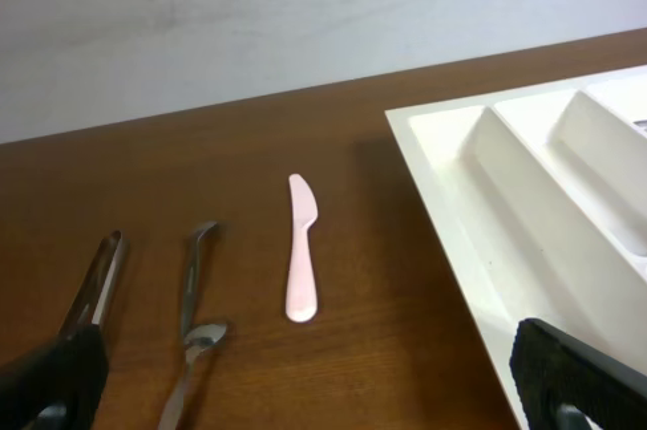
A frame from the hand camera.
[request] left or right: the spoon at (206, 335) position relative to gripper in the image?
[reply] left
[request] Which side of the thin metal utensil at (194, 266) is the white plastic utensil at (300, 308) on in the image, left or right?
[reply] right
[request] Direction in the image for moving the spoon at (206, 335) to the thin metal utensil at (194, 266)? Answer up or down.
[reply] up
